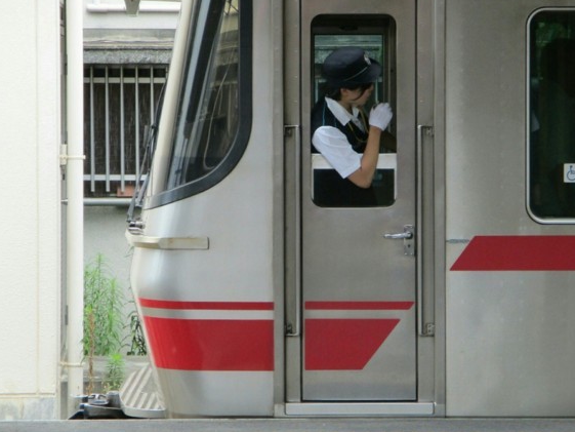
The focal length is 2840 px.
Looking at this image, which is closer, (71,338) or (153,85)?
(71,338)

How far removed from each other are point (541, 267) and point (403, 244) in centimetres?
65

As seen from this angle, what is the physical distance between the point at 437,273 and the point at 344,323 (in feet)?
1.59

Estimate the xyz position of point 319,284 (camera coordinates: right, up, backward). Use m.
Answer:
(0.15, -0.32, -13.15)

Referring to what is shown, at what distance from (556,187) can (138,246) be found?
2.02 meters

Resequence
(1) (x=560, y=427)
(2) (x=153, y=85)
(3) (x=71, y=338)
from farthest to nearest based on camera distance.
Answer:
(2) (x=153, y=85) → (3) (x=71, y=338) → (1) (x=560, y=427)

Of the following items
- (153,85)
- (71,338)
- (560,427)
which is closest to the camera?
(560,427)

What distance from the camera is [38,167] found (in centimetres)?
1824

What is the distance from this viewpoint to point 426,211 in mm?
13134

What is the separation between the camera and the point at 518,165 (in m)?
13.1

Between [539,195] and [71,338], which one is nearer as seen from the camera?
[539,195]

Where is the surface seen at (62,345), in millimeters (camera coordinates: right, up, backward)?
(-1556, -891, -19645)

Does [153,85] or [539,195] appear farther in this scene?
[153,85]

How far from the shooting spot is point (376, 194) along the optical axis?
13.2 m

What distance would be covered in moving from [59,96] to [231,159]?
5969 mm

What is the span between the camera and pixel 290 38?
516 inches

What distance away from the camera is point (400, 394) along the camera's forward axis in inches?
520

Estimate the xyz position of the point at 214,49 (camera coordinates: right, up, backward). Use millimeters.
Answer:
(-337, 768, -13162)

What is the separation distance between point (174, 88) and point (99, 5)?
12004 millimetres

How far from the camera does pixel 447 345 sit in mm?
13148

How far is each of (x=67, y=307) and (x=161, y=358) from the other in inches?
252

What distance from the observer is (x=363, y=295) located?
13129mm

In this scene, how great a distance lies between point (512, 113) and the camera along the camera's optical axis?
13.1 meters
